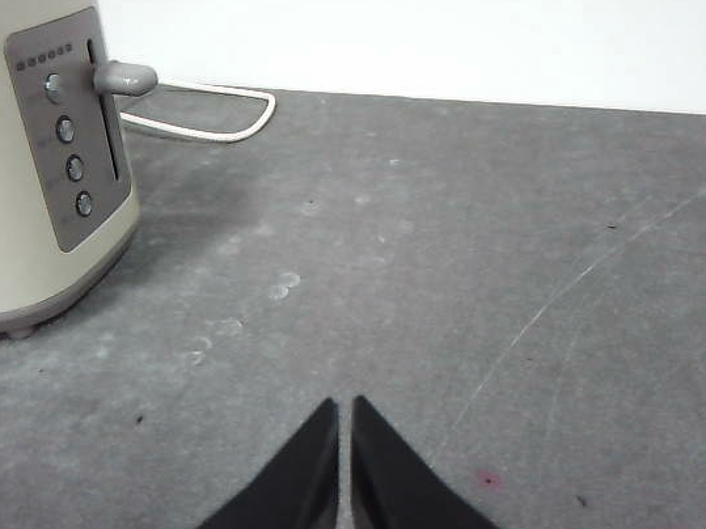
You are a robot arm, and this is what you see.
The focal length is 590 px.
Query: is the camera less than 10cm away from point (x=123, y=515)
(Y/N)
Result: N
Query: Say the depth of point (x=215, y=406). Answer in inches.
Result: approximately 11.1in
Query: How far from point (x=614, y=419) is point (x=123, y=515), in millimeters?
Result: approximately 221mm
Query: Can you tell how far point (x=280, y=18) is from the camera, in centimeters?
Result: approximately 68.0cm
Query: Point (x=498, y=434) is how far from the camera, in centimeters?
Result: approximately 27.2cm
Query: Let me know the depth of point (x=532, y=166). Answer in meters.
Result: approximately 0.537m
